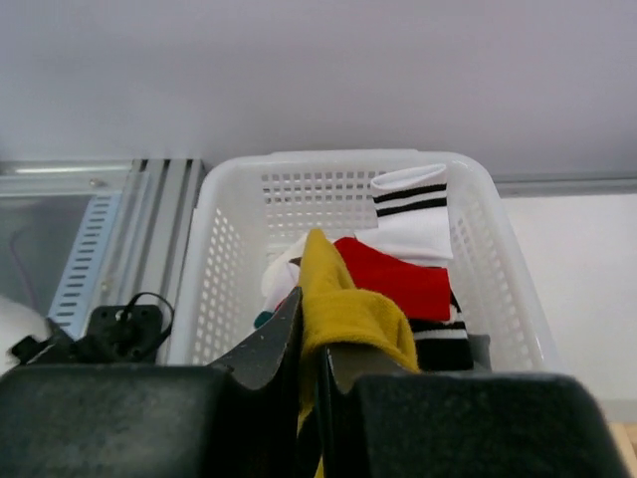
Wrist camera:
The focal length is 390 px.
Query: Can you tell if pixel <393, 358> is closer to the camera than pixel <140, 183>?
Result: Yes.
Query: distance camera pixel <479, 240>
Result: 34.5 centimeters.
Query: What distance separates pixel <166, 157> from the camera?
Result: 50.9 centimeters.
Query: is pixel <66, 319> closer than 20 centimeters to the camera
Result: No.
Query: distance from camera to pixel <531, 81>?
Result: 42.7 centimeters.
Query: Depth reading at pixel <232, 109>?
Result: 44.7 centimeters.
